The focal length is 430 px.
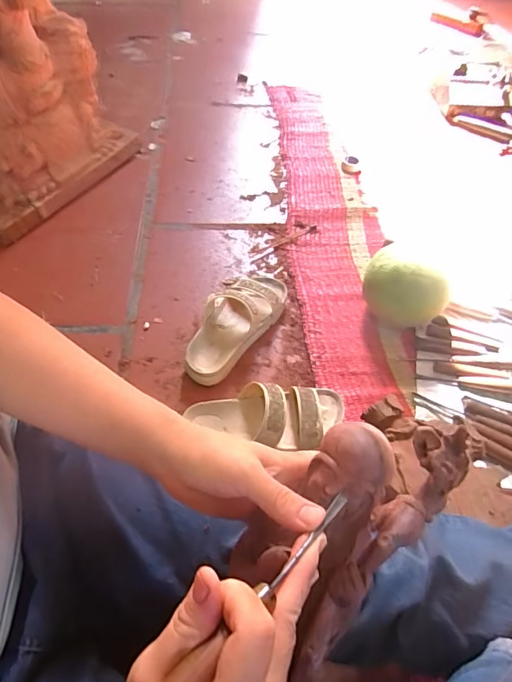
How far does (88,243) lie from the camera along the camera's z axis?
825 mm

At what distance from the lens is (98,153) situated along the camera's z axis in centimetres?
93.0

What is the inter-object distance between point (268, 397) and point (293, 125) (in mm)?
837

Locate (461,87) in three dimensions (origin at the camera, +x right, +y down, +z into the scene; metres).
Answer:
(0.531, -0.664, 1.133)

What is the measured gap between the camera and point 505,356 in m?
0.703

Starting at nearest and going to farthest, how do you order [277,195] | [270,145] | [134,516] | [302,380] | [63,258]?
[134,516] → [302,380] → [63,258] → [277,195] → [270,145]

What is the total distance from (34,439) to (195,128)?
96.2 cm

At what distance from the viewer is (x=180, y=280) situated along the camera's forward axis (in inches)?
31.27

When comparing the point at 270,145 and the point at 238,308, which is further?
the point at 270,145

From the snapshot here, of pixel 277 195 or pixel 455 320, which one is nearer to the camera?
pixel 455 320

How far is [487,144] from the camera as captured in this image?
3.556 feet

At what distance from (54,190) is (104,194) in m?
0.105

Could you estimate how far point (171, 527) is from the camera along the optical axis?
1.202 ft

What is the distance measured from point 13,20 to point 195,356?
2.075 feet

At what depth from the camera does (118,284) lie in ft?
2.556

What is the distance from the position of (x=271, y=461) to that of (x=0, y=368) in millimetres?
204

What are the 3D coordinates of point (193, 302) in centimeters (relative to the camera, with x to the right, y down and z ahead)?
(-11.2, -7.0, 76.3)

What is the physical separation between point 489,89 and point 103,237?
1024 millimetres

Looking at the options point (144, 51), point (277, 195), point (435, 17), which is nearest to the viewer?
point (277, 195)

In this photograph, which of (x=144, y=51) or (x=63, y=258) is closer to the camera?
(x=63, y=258)

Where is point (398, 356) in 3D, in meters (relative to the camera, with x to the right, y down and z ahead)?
(0.227, 0.023, 0.711)

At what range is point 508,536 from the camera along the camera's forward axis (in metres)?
0.435

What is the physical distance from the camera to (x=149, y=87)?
1.183 metres
